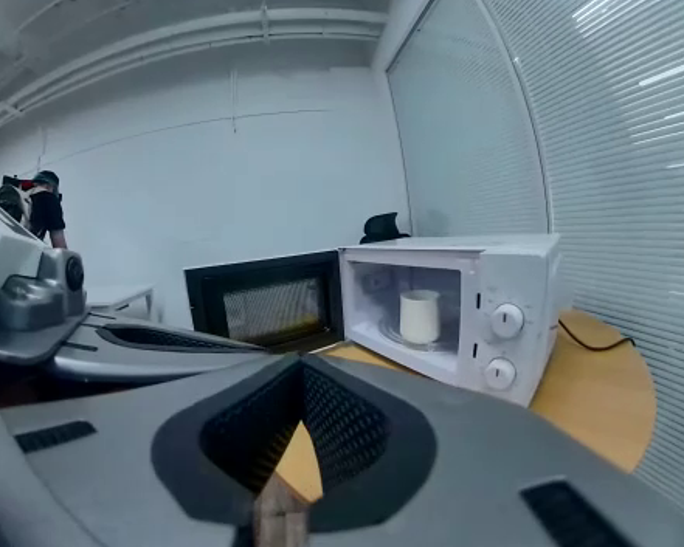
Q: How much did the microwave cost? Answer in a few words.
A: Can't tell from the photo.
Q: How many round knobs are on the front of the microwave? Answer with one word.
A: Two
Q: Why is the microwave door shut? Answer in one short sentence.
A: The microwave door isn't shut; it's wide open.
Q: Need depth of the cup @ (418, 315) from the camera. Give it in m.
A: 0.5
